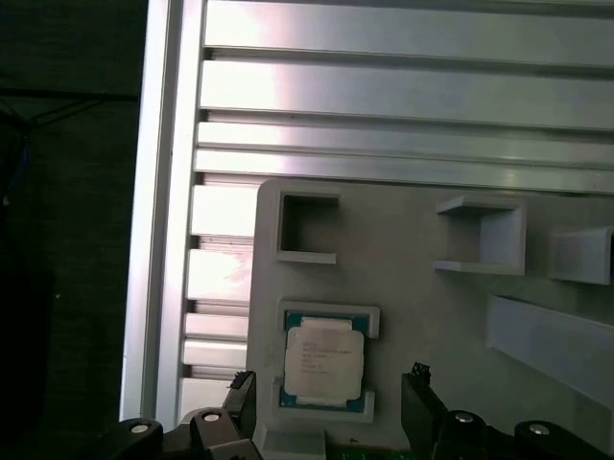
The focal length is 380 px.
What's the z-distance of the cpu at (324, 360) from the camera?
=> Along the camera's viewing axis, the cpu at (324, 360) is 0.209 m out.
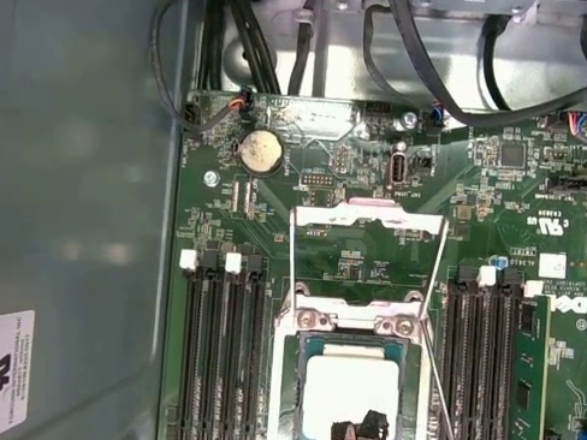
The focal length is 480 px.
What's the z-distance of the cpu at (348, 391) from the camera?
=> Along the camera's viewing axis, the cpu at (348, 391) is 0.216 m out.
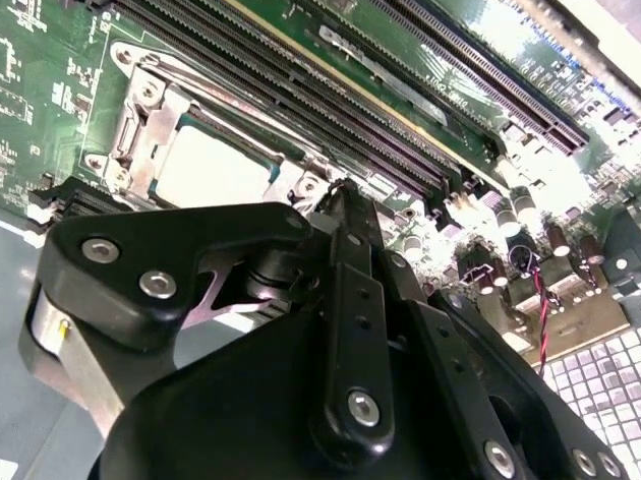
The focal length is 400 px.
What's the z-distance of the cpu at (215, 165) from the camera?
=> Along the camera's viewing axis, the cpu at (215, 165) is 0.162 m out.
